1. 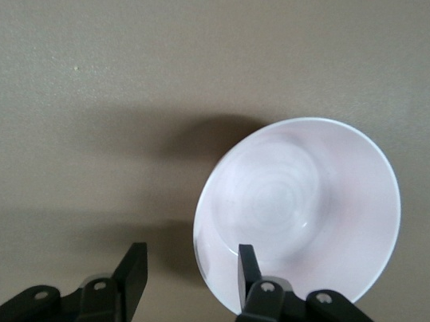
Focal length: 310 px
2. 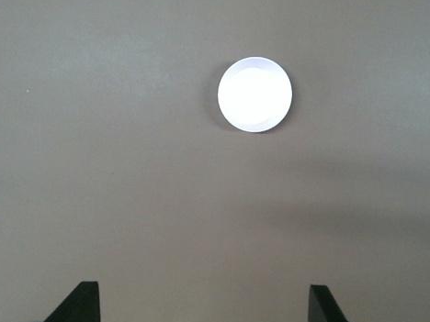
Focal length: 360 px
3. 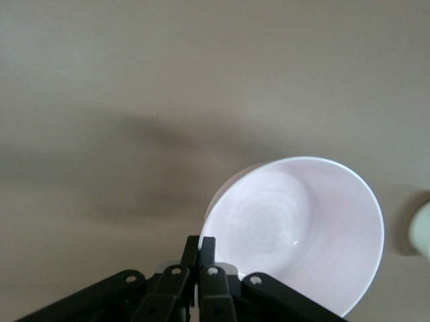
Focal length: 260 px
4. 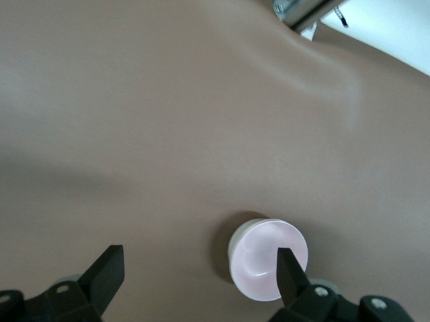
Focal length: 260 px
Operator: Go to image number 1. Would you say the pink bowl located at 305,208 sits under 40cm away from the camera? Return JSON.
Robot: {"result": true}
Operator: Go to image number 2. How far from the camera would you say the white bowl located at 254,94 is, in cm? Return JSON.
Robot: {"result_cm": 61.6}
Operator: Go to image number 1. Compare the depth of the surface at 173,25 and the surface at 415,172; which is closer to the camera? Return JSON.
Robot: {"result": "surface at 173,25"}
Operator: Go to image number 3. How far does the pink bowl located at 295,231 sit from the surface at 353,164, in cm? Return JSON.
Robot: {"result_cm": 21.1}
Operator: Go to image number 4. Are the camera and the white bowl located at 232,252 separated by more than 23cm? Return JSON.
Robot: {"result": true}
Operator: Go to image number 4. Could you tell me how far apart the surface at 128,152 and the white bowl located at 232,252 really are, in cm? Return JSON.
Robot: {"result_cm": 19.9}
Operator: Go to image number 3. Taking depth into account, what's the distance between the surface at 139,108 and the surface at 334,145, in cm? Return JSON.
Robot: {"result_cm": 24.9}
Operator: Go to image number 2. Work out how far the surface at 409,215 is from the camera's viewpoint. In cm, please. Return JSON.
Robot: {"result_cm": 63.0}
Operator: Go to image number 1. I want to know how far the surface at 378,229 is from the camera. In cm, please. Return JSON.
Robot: {"result_cm": 19.1}
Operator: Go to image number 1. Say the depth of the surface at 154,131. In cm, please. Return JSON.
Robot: {"result_cm": 19.1}
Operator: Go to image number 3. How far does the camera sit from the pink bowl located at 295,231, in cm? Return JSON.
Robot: {"result_cm": 19.9}
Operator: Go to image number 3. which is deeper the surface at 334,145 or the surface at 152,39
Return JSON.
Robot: {"result": "surface at 334,145"}
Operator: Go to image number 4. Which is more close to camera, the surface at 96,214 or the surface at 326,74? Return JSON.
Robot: {"result": "surface at 96,214"}
